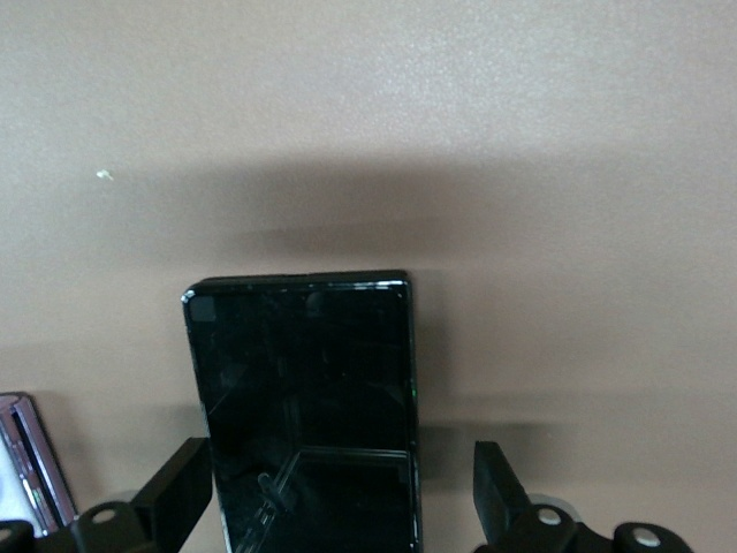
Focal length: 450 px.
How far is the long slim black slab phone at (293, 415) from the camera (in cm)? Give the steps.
Physical size ≈ 6.8 cm
Edges: (205, 419), (417, 411)
Size in pixels = √((417 - 205)² + (419 - 411)²) = 212 px
Depth = focal length × physical size / size in pixels = 450 × 6.8 / 212 = 14.4 cm
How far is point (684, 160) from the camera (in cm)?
11.7
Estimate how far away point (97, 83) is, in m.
0.125
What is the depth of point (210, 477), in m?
0.150
